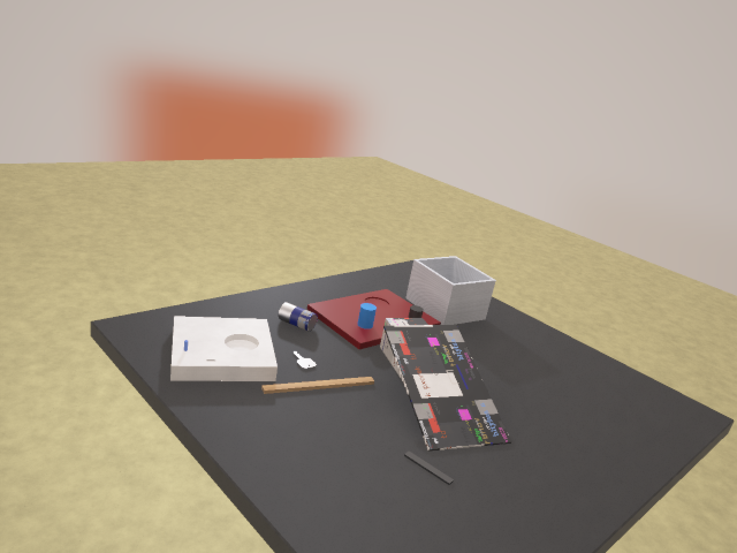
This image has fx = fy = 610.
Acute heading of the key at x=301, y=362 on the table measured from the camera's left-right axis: 54°
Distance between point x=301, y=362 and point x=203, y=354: 154 mm
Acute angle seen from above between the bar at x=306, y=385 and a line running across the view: 23°
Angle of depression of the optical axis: 22°
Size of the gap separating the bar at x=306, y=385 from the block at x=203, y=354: 16 mm
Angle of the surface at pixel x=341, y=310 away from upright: 90°
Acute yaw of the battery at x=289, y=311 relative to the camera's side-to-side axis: 27°
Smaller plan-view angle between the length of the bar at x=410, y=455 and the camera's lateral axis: 39°
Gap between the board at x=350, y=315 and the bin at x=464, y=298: 13 mm
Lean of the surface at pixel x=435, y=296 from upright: 0°
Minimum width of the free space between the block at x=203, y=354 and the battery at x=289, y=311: 44 mm
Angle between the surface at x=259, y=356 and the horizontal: 0°
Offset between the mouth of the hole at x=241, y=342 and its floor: 11 mm
